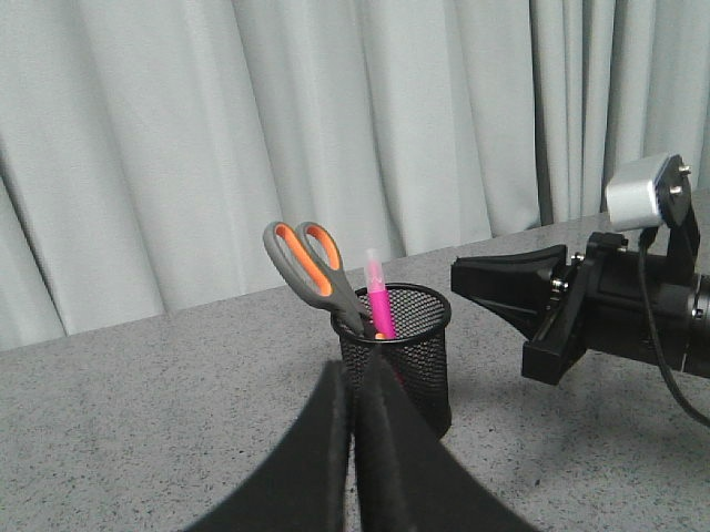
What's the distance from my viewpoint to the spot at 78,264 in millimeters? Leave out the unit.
591

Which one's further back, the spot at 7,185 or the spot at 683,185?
spot at 7,185

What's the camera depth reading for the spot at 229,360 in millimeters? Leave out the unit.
541

